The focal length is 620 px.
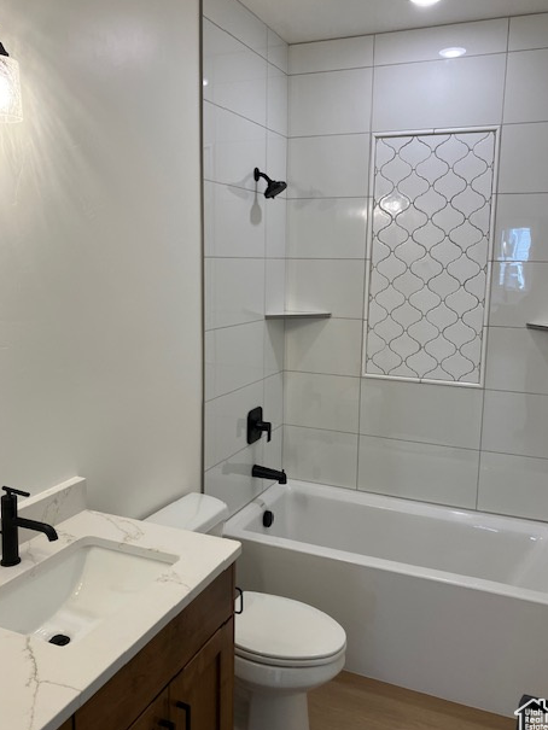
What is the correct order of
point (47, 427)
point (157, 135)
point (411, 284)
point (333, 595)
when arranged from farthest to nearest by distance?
point (411, 284)
point (333, 595)
point (157, 135)
point (47, 427)

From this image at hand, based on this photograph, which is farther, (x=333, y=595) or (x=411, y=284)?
(x=411, y=284)

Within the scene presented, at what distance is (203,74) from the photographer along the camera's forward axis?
2.25m

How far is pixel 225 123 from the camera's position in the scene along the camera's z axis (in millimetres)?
2419

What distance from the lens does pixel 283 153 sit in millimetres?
2976

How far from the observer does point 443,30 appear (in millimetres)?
2661

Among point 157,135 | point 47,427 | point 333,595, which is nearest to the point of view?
point 47,427

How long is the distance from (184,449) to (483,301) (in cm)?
147

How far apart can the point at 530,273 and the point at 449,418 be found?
74 cm

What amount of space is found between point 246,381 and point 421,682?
4.52ft

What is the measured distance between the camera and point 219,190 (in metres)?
2.41

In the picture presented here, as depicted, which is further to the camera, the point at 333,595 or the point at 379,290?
the point at 379,290

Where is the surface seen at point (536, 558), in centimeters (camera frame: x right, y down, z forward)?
(112, 82, 264)

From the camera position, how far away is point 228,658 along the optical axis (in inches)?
63.0

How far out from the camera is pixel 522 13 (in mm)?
2528

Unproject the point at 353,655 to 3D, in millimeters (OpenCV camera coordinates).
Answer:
(311, 1143, 2443)

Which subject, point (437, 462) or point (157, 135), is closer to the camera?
point (157, 135)

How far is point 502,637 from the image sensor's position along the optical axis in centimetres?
221

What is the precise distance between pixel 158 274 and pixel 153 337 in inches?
8.3

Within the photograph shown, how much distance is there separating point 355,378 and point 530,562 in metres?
1.12

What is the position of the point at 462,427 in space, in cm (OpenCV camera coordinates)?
(88, 29, 287)

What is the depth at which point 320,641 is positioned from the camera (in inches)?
77.3

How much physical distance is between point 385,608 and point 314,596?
29 centimetres
